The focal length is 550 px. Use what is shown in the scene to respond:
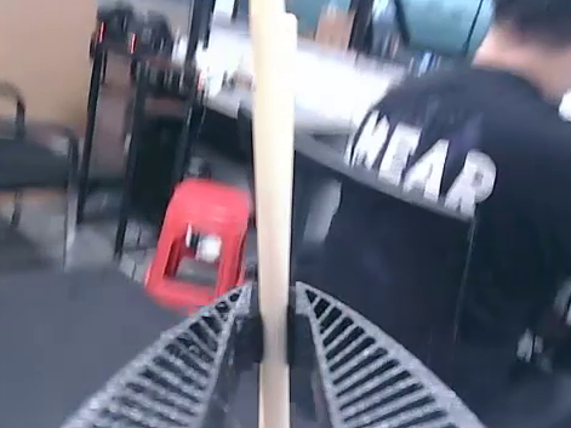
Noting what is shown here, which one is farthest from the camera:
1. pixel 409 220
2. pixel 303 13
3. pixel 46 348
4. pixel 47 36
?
pixel 303 13

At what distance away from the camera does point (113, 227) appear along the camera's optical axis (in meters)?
2.30

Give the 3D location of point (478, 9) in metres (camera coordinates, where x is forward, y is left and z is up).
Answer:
(2.432, -0.867, 0.922)

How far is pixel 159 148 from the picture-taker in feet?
7.87

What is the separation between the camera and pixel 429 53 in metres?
2.60

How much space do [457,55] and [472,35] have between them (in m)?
0.11

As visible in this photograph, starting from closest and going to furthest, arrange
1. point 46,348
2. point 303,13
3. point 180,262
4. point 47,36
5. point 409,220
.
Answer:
1. point 46,348
2. point 409,220
3. point 180,262
4. point 47,36
5. point 303,13

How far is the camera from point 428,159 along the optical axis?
70.1cm

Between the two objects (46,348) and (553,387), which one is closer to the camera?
(46,348)

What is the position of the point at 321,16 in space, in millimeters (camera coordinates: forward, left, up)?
(2893, -193, 1048)

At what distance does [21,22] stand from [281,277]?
247.1cm

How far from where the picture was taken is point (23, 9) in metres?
2.22

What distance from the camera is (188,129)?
2308 mm

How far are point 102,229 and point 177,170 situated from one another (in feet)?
1.26

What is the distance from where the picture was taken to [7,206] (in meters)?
2.17

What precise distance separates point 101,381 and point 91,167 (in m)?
2.16

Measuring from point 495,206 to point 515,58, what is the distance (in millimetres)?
205

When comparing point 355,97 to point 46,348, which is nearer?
point 46,348

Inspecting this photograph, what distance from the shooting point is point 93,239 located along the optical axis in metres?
2.17

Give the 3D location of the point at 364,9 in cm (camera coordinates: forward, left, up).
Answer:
(273.9, -39.7, 103.2)

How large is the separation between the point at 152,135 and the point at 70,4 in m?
0.62

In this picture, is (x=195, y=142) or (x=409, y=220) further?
(x=195, y=142)

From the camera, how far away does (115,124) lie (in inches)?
99.86
